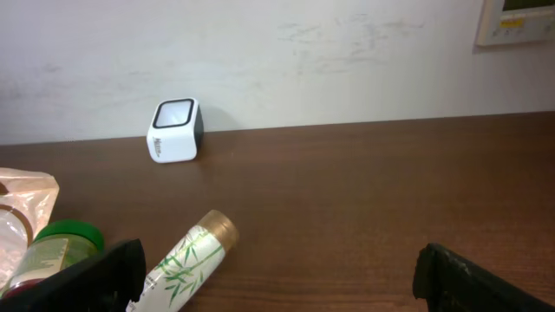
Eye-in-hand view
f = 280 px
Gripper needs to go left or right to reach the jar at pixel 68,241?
Easy: left.
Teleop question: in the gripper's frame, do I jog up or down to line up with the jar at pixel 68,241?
In the tool frame, pointing straight at the jar at pixel 68,241 requires the gripper to move down.
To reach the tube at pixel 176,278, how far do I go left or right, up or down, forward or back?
9.2 cm left, 14.1 cm down and 11.7 cm forward to get there.
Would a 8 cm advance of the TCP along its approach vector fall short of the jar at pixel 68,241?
Yes
